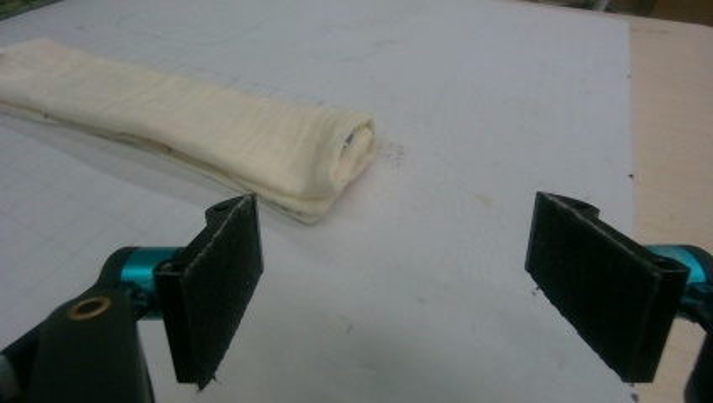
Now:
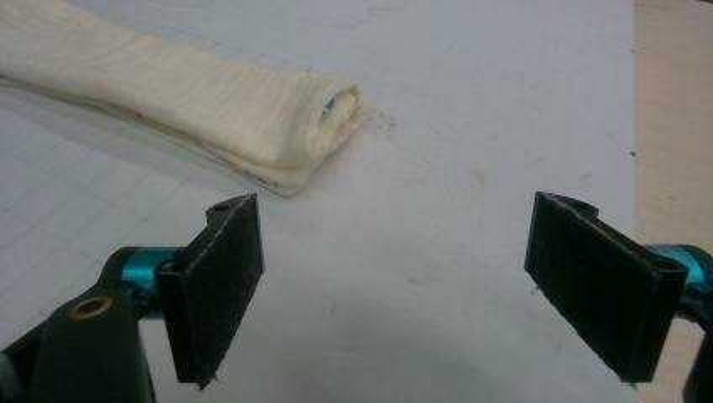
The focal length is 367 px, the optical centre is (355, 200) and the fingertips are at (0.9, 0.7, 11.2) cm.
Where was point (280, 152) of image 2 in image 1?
[306, 184]
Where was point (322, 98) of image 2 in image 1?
[341, 133]
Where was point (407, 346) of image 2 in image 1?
[419, 363]
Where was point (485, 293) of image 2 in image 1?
[491, 311]
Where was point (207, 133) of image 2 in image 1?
[237, 167]
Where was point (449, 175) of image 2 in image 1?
[456, 200]
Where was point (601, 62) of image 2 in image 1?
[598, 88]
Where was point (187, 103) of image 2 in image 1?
[217, 139]
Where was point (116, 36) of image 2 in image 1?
[148, 77]
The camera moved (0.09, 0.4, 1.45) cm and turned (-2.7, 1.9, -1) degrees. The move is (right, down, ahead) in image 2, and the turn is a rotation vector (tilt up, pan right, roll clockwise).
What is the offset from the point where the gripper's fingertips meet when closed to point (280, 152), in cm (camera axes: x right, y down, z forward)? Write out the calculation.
In image 1: (306, 184)
Lens distortion: small, but the point shifts too little to triangulate reliably
Depth by eye ~ 16.5 cm
Right of the camera = (x - centre x) * depth / focal length = (280 - 355) * 16.5 / 367 = -3.4 cm
Down from the camera = (y - centre y) * depth / focal length = (152 - 200) * 16.5 / 367 = -2.2 cm
Offset = (right, down, depth) - fingertips = (-3.4, -2.2, 16.5) - (0.9, 0.7, 11.2) = (-4.3, -2.9, 5.3) cm
Between the fingers? no
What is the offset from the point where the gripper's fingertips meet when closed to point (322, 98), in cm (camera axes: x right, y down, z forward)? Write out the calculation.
In image 1: (341, 133)
Lens distortion: small
With the camera's turn undone = (341, 133) rotated by (2.7, -1.9, 1) degrees = (330, 114)
Disparity in y = 114 - 98 = 16 px
Pixels from centre = 114 - 200 = -86 px
Depth = (focal length * move down - pixels from centre * move ahead) / disparity = (367 * 0.4 - (-86) * 1.45) / 16 = (146.8 - (-124.7)) / 16 = 271.5 / 16 = 17.0 cm
Right of the camera = (x - centre x) * depth / focal length = (322 - 355) * 17.0 / 367 = -1.5 cm
Down from the camera = (y - centre y) * depth / focal length = (98 - 200) * 17.0 / 367 = -4.7 cm
Offset = (right, down, depth) - fingertips = (-1.5, -4.7, 17.0) - (0.9, 0.7, 11.2) = (-2.4, -5.4, 5.8) cm
Between the fingers? no
